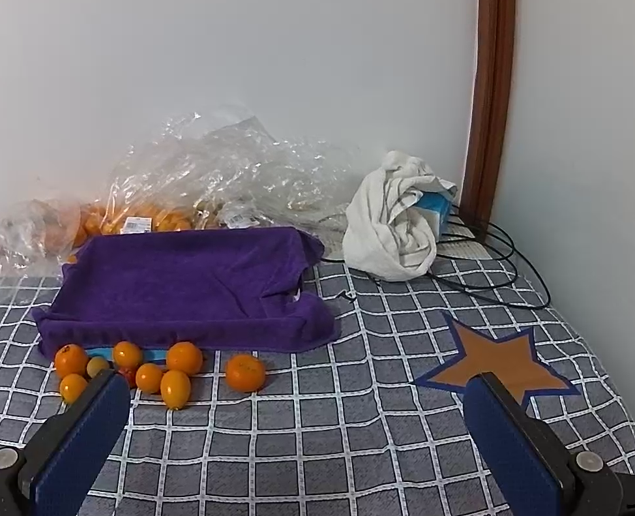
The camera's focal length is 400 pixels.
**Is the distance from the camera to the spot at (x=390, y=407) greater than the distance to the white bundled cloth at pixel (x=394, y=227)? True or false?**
false

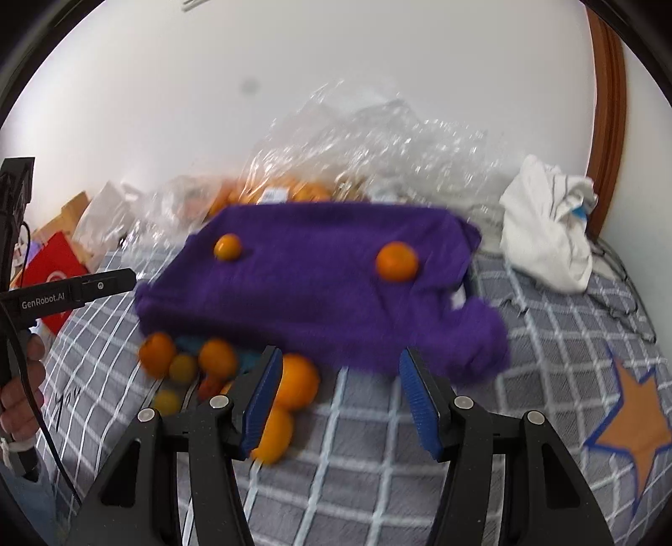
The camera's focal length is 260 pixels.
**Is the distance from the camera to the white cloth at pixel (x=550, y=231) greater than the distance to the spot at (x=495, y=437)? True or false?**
true

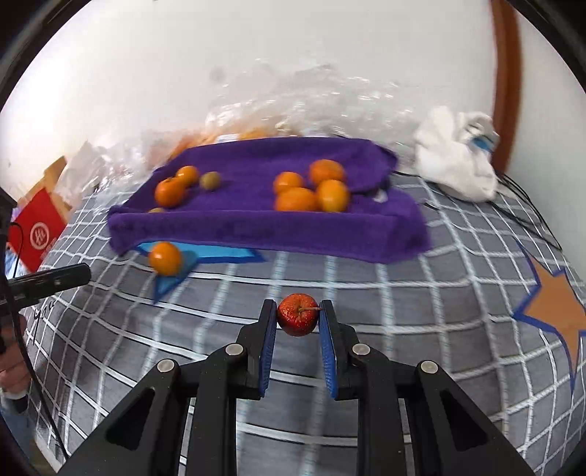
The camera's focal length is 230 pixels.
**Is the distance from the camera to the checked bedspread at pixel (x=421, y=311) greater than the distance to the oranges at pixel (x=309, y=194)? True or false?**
false

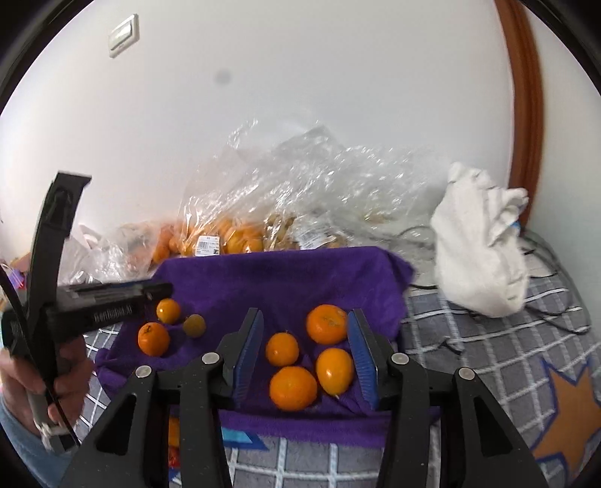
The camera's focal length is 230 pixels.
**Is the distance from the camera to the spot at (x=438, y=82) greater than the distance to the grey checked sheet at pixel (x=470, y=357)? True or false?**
true

